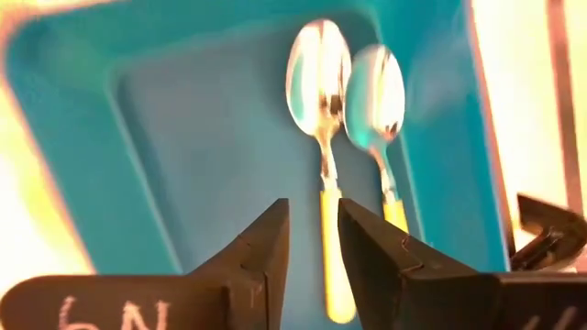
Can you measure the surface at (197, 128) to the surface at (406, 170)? 14.1 cm
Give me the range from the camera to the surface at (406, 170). 20.4 cm
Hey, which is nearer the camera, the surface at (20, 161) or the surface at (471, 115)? the surface at (471, 115)
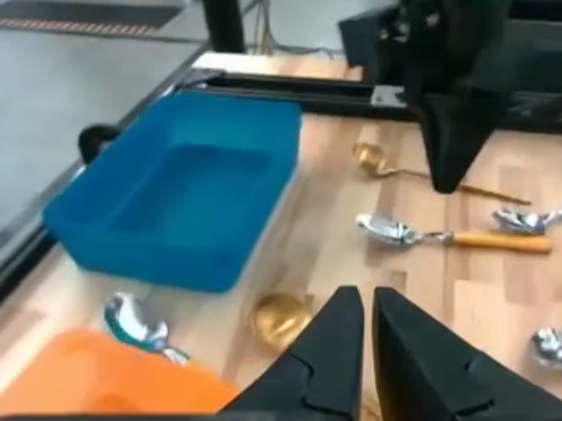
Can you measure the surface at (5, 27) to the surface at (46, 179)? 202.1 cm
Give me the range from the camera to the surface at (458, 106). 33.5 cm
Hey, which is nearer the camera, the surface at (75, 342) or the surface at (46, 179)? the surface at (75, 342)
